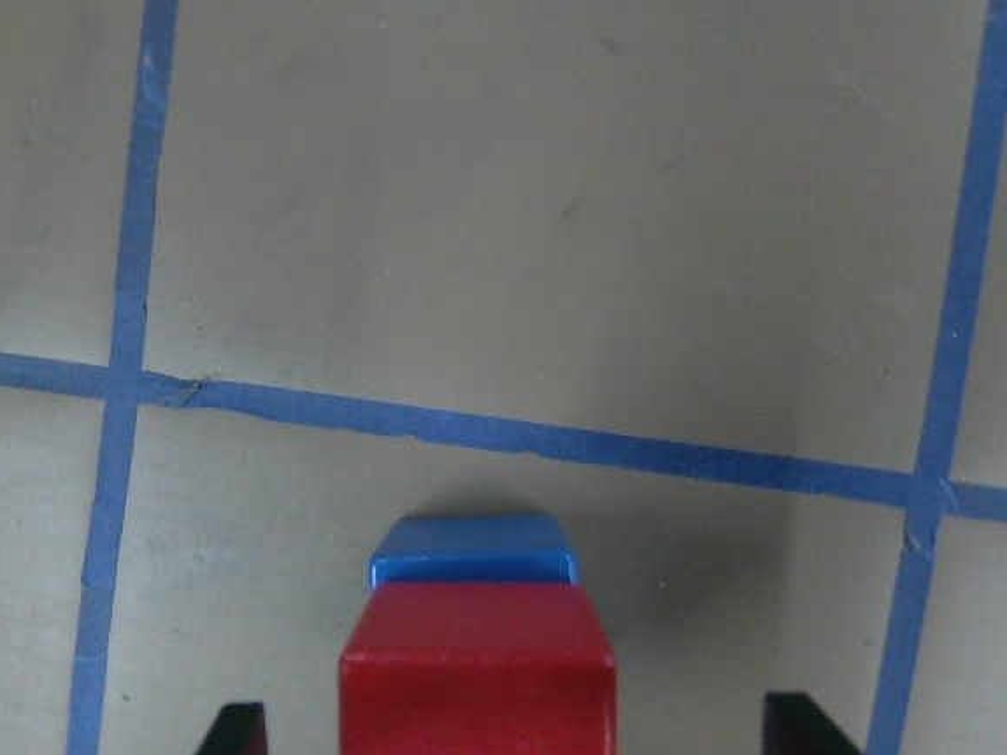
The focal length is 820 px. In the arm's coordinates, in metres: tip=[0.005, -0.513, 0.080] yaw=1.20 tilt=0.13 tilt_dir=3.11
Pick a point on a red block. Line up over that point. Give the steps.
Red block: at (478, 731)
Spot straight below the gripper: (509, 715)
Error right in the image ~ -0.006 m
Error up in the image ~ 0.002 m
Image right, in the arm's axes = (cos(yaw), sin(yaw)) = (cos(1.20), sin(1.20)) = (0.362, 0.932)
Image up, in the arm's axes = (-sin(yaw), cos(yaw)) = (-0.932, 0.362)
Move = error right * image right + error up * image up = -0.006 * (0.362, 0.932) + 0.002 * (-0.932, 0.362) = (-0.004, -0.005) m
Target = tip + move = (0.005, -0.513) + (-0.004, -0.005) = (0.001, -0.518) m
Distance to move = sqrt((-0.004)**2 + (-0.005)**2) = 0.006 m
Already lined up (within 0.02 m)? 0.006 < 0.02, so yes
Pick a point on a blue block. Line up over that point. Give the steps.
Blue block: at (474, 546)
Spot straight below the gripper: (509, 715)
Error right in the image ~ -0.007 m
Error up in the image ~ 0.027 m
Image right, in the arm's axes = (cos(yaw), sin(yaw)) = (cos(1.20), sin(1.20)) = (0.362, 0.932)
Image up, in the arm's axes = (-sin(yaw), cos(yaw)) = (-0.932, 0.362)
Move = error right * image right + error up * image up = -0.007 * (0.362, 0.932) + 0.027 * (-0.932, 0.362) = (-0.028, 0.003) m
Target = tip + move = (0.005, -0.513) + (-0.028, 0.003) = (-0.023, -0.510) m
Distance to move = sqrt((-0.028)**2 + 0.003**2) = 0.028 m
Already lined up (within 0.02 m)? 0.028 >= 0.02, so no
